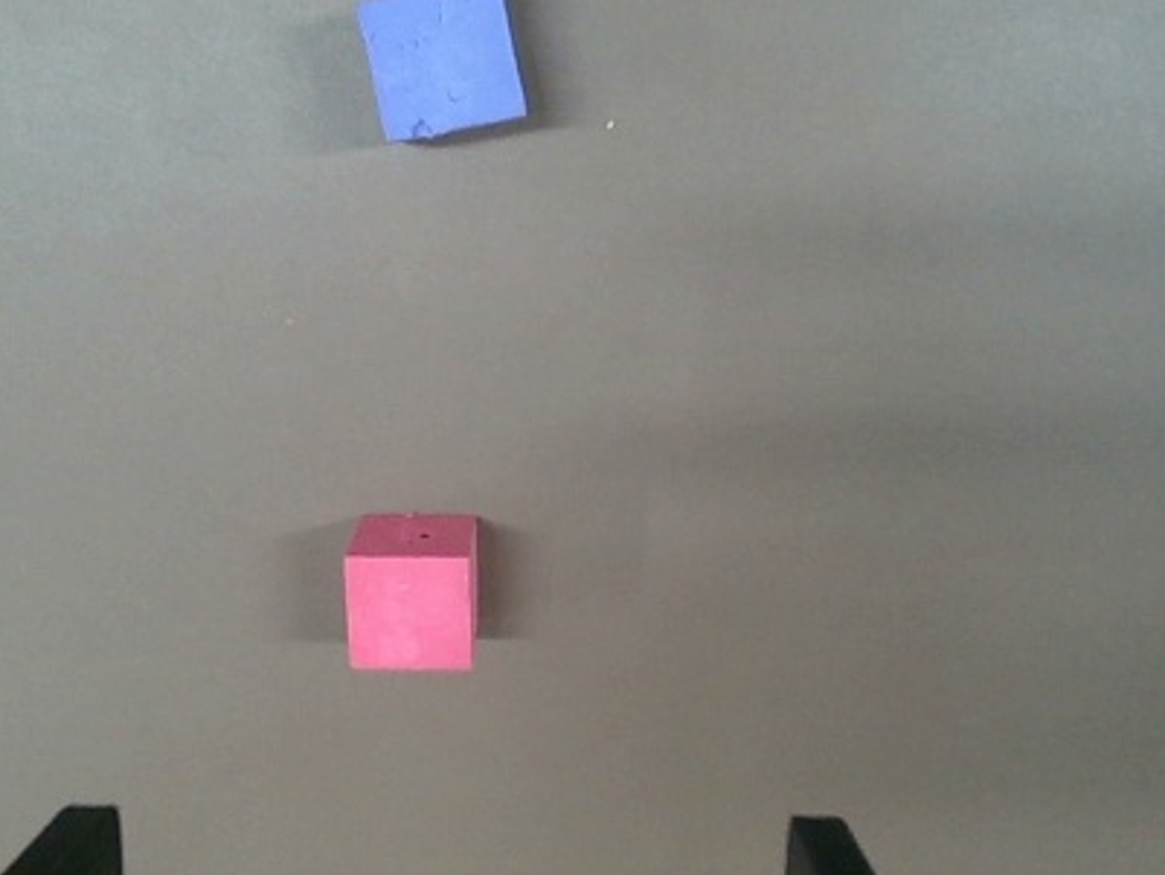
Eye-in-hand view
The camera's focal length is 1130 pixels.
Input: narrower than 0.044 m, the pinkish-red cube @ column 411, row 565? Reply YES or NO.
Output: NO
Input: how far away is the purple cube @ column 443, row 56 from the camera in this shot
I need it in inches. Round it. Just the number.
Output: 19
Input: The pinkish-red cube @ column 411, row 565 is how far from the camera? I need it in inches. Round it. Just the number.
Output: 21
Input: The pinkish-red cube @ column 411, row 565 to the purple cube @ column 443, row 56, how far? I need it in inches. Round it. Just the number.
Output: 9
